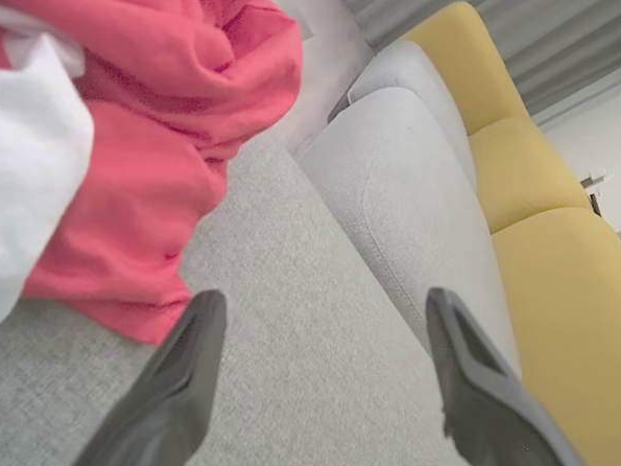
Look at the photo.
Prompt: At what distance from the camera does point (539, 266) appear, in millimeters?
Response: About 1382 mm.

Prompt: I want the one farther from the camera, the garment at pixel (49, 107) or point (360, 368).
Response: Point (360, 368).

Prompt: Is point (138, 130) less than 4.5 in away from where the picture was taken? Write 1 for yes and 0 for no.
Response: 0

